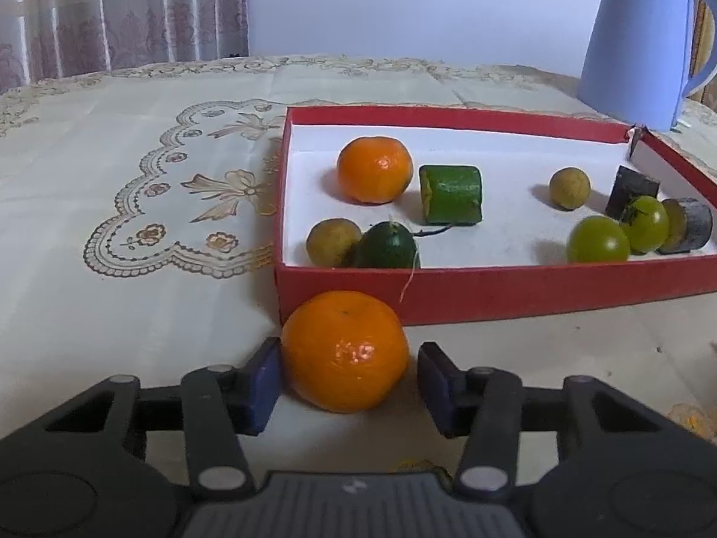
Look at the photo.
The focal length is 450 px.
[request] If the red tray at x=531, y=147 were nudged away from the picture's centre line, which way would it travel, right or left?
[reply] right
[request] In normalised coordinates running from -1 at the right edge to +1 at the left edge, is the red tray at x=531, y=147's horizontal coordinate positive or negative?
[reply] negative
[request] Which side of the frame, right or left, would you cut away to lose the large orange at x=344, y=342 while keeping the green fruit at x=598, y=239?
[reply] left
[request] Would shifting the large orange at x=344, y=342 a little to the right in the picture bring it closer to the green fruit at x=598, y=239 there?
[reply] yes
